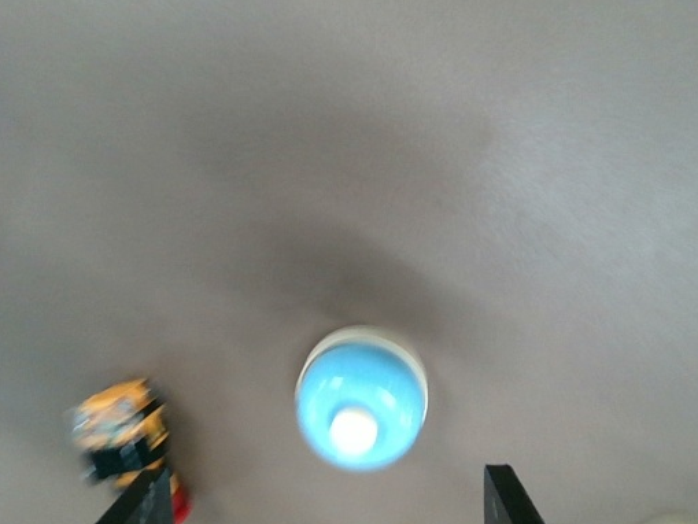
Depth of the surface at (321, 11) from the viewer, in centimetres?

Approximately 23.1 cm.

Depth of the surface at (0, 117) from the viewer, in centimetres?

Approximately 26.4 cm.

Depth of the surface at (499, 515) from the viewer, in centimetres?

Approximately 12.7 cm.

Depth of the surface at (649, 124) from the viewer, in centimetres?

Approximately 21.9 cm.

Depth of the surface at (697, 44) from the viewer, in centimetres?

Approximately 21.1 cm.

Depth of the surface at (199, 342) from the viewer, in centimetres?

Approximately 27.2 cm.

